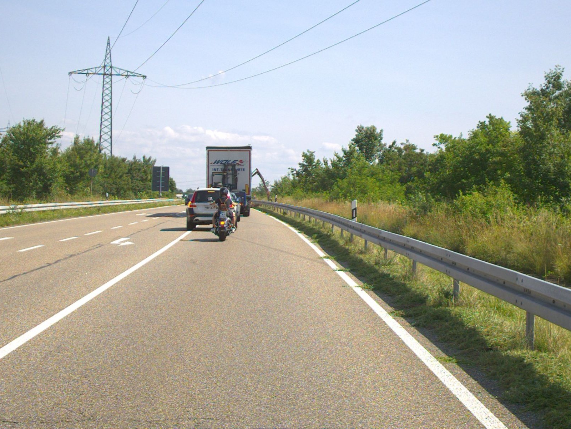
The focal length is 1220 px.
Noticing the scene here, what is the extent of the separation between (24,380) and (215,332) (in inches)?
135

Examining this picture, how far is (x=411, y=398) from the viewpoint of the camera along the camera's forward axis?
8.83 m

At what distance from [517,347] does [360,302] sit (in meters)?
4.95

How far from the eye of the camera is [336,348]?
451 inches

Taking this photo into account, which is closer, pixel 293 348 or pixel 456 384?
pixel 456 384

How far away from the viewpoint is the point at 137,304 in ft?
50.2

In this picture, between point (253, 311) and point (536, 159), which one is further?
point (536, 159)

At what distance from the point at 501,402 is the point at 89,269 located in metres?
14.0

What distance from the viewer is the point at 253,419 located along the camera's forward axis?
7940mm

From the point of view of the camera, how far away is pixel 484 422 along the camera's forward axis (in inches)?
310

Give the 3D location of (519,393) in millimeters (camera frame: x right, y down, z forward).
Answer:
(1680, 1273, 8812)

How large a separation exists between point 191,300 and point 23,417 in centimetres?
810

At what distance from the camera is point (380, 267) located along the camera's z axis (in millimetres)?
21275

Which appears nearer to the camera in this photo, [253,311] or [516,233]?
[253,311]

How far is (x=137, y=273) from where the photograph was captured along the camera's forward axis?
822 inches

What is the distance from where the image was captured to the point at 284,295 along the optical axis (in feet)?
55.2

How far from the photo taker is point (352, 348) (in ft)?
37.2

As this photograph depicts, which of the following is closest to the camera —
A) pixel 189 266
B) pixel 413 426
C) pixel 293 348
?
pixel 413 426

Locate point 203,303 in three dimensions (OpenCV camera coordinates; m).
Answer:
(-1.03, 1.12, 15.46)

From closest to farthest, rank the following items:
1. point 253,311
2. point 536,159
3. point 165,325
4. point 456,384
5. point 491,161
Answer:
point 456,384
point 165,325
point 253,311
point 536,159
point 491,161

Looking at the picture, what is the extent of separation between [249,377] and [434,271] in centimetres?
967

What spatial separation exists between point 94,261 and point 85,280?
4.92 metres

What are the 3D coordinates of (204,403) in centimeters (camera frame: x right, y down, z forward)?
(-56, 130, 849)
